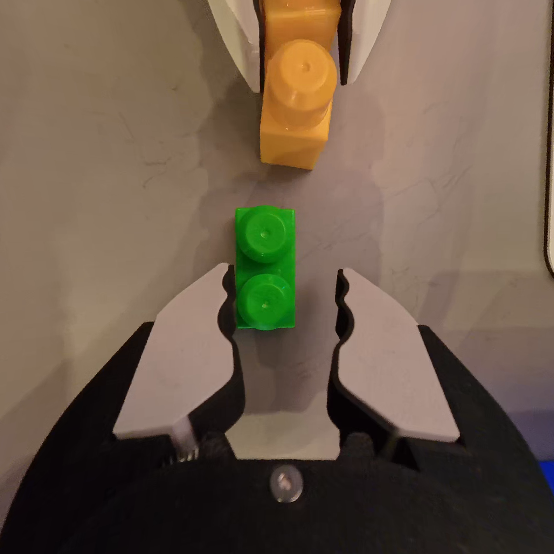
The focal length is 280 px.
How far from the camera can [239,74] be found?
0.17 m

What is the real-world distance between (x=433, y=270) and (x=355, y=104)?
0.11 metres

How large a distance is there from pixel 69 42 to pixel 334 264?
0.621 feet

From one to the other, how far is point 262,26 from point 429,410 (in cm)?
14.7

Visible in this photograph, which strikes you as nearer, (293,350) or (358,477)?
(358,477)

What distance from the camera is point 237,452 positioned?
169mm

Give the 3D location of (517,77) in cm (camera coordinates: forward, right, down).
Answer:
(17.2, 14.7, -12.1)

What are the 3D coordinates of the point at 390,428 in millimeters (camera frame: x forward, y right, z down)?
(61, 26, 34)

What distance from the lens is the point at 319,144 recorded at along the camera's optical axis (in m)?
0.13

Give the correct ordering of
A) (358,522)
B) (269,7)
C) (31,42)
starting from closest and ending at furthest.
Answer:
1. (358,522)
2. (269,7)
3. (31,42)

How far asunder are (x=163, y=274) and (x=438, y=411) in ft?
0.49

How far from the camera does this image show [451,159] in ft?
0.56

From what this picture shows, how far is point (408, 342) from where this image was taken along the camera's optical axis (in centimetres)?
8.4

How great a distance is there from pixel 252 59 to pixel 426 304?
0.16 m

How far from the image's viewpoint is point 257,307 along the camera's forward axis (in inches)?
5.09

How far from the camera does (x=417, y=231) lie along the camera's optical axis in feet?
0.56

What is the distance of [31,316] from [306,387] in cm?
16.3

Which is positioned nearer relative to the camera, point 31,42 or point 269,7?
point 269,7

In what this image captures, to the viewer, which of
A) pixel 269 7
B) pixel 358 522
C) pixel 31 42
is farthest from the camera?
pixel 31 42

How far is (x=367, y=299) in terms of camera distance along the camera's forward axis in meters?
0.10

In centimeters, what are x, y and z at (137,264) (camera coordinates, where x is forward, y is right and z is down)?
(16.5, -7.9, -0.6)

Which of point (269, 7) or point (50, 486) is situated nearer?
point (50, 486)

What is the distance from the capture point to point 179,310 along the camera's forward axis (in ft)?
0.32
